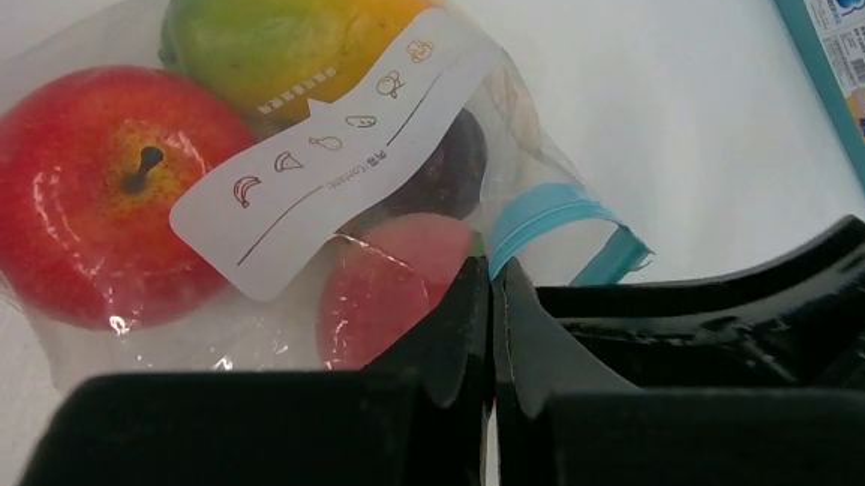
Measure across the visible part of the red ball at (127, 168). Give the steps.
Actual size ≈ 7.4 cm
Endpoints: (127, 68), (127, 327)
Apparent size = 327 - 68 = 259 px
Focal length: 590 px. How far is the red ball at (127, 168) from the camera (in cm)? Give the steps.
Depth = focal length · actual size / apparent size = 590 · 7.4 / 259 = 16.9 cm
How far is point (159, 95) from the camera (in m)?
0.167
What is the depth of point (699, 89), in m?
0.384
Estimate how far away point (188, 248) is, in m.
0.159
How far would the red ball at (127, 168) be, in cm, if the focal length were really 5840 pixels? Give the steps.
Depth = focal length · actual size / apparent size = 5840 · 7.4 / 259 = 166.9 cm
